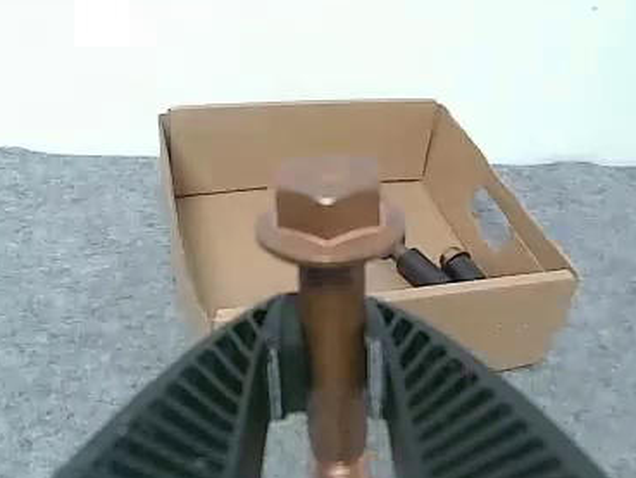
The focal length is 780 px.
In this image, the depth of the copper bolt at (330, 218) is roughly eleven centimetres.
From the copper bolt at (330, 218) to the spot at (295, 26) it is forty-four centimetres.
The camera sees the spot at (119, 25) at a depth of fifty-one centimetres.
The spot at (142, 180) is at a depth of fifty centimetres.
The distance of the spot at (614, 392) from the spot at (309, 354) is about thirty-two centimetres.
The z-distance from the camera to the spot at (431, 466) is nine centimetres.
